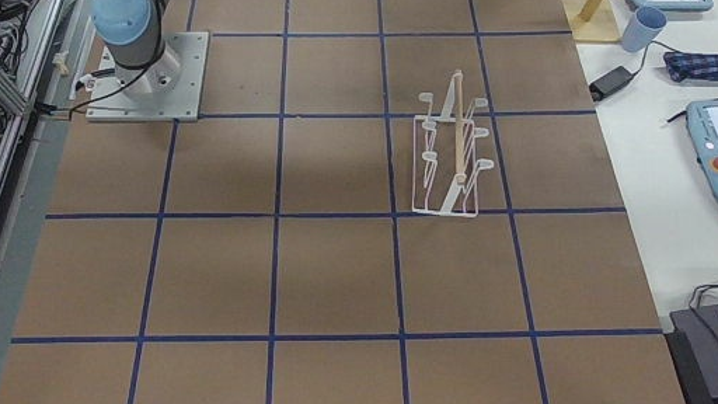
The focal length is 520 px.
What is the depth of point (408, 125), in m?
1.17
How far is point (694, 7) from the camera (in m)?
1.40
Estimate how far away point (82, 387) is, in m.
0.91
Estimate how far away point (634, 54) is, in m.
1.35
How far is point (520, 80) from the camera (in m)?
1.23
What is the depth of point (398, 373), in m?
0.91
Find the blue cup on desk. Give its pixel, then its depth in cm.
(647, 21), 131.0 cm
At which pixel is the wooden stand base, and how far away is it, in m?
(595, 16), 1.396 m
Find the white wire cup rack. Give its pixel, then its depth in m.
(442, 167), 1.110 m
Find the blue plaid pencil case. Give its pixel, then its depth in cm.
(680, 65), 130.4 cm
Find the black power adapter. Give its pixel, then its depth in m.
(621, 76), 1.302 m
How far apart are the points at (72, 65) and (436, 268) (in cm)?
190.3
